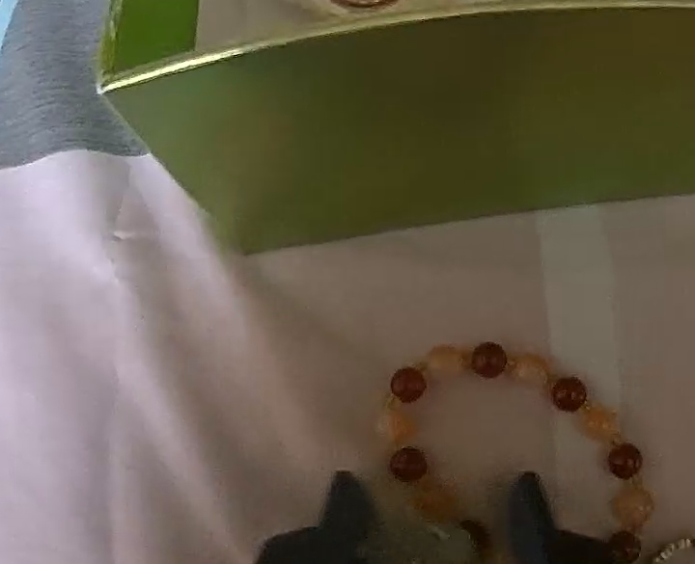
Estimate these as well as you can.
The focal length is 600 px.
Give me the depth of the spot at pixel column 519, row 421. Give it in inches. 4.8 inches
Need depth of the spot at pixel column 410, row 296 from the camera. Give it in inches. 5.2 inches
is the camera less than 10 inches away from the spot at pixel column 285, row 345 Yes
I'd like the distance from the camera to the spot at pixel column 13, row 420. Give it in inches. 5.5 inches
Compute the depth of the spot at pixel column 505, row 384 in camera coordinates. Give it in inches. 4.9 inches
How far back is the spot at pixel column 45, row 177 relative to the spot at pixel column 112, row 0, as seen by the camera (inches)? 3.1 inches
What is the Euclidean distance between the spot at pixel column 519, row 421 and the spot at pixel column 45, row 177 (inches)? 5.8 inches
